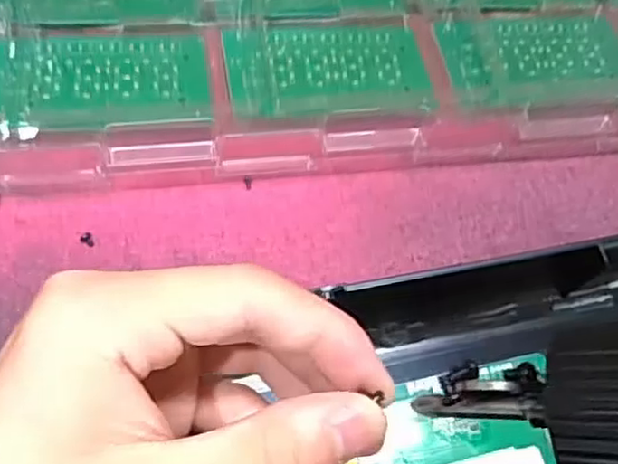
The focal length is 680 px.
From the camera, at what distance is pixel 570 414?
0.405 feet

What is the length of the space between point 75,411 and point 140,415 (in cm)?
1.6

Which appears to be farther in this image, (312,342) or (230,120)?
(230,120)

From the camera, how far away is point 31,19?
1.101 feet

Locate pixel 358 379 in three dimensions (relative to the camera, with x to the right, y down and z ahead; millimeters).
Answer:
(12, 35, 165)

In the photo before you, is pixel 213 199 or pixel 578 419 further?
pixel 213 199

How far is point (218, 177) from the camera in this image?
0.320 m

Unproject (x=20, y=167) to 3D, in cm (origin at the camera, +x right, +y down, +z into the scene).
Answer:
(-13.4, -3.0, 30.2)

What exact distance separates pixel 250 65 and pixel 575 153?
0.573 ft

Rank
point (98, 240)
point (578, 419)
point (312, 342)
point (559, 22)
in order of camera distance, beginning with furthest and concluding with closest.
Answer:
1. point (559, 22)
2. point (98, 240)
3. point (312, 342)
4. point (578, 419)

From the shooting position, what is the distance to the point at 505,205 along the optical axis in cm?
34.4

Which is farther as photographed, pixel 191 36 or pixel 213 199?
pixel 191 36

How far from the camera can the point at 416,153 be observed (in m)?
0.344

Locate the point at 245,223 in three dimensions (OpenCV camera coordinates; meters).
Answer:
(-0.030, -0.004, 0.316)

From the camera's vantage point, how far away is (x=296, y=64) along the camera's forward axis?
0.349m

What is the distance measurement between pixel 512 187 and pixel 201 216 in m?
0.158

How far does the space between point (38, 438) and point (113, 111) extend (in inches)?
8.15

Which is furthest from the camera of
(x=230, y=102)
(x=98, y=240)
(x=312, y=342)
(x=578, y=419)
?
(x=230, y=102)

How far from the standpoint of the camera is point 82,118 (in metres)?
0.314

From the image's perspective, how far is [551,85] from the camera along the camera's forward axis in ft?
1.210

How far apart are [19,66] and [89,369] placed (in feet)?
0.744

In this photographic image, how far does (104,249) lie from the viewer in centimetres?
29.7

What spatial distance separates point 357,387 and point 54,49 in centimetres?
25.2
